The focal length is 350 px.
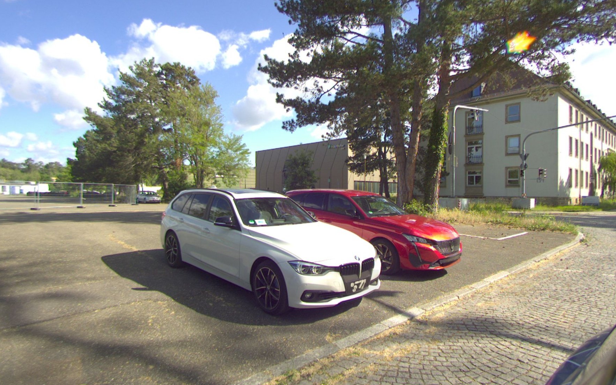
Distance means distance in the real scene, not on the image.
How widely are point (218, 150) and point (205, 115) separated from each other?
4695mm

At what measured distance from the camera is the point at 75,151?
218 ft

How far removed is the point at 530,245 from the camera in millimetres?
9858

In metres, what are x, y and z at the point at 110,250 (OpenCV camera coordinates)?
(-4.31, 1.21, 7.47)

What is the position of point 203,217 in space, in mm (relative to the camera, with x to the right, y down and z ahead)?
(-1716, 390, 5645)

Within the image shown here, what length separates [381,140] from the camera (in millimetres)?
44544

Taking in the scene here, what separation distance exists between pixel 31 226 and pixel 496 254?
1363 cm

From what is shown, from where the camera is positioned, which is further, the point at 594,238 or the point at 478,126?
the point at 478,126

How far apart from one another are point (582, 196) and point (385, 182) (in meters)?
22.8

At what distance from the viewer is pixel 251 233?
475 cm

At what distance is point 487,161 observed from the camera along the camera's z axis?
41.6m

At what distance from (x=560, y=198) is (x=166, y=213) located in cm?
4126

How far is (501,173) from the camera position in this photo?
133ft

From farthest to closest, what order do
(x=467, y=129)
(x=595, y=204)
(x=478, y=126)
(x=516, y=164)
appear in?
1. (x=478, y=126)
2. (x=467, y=129)
3. (x=516, y=164)
4. (x=595, y=204)

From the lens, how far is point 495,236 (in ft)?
37.6

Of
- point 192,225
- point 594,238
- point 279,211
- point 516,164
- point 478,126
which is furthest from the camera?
point 478,126

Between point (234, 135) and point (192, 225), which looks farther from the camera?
point (234, 135)

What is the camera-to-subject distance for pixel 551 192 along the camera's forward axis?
37.1m

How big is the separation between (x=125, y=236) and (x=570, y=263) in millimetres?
10772

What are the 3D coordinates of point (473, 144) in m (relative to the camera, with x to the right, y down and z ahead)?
(20.07, -5.63, 42.92)

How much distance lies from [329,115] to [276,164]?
2303 inches

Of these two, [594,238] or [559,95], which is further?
[559,95]

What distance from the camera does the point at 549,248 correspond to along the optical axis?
9640 mm
